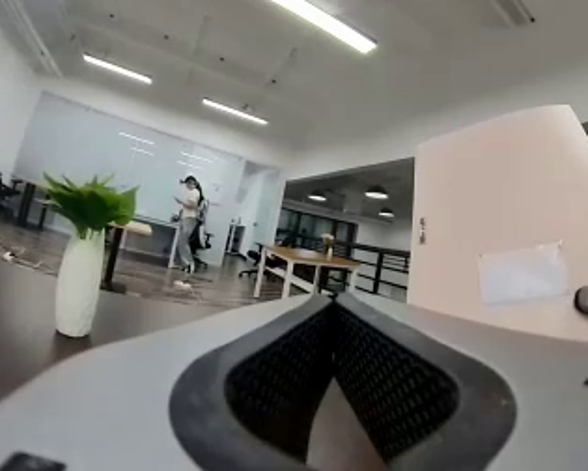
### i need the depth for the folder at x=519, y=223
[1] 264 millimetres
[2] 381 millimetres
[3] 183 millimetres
1

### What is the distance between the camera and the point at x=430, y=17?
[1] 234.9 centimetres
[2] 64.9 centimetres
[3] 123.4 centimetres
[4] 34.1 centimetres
1

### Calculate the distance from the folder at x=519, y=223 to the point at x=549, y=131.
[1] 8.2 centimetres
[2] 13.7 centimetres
2

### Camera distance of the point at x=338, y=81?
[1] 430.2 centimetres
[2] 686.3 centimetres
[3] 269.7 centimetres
1

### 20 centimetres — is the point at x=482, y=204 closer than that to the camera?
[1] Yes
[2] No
2

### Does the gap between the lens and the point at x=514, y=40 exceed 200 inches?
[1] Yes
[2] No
2

